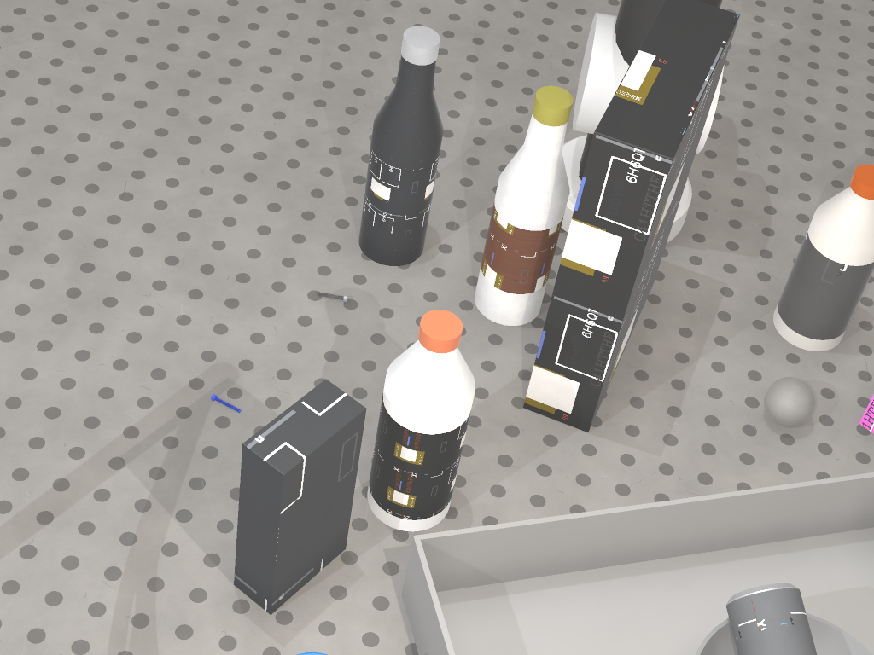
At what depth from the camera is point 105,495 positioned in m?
1.20

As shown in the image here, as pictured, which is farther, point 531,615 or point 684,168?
point 684,168

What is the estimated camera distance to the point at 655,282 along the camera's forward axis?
4.741 feet

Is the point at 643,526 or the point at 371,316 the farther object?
the point at 371,316

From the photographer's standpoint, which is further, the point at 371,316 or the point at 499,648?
the point at 371,316

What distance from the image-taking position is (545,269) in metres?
1.35

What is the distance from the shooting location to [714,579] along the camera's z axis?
47.90 inches

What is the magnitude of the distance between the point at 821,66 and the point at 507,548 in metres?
0.81

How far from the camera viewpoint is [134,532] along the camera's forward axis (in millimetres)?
1181

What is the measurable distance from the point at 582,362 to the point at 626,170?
199 millimetres

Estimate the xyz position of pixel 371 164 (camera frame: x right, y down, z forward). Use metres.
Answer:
(-0.056, -0.141, 1.352)

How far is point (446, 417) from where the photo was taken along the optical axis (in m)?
1.12

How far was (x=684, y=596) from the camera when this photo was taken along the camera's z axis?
1.20 metres

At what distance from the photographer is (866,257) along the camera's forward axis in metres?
1.33

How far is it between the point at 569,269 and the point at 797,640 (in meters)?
0.32

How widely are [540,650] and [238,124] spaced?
63.3 centimetres

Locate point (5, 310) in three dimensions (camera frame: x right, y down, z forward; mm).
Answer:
(-363, -15, 1319)
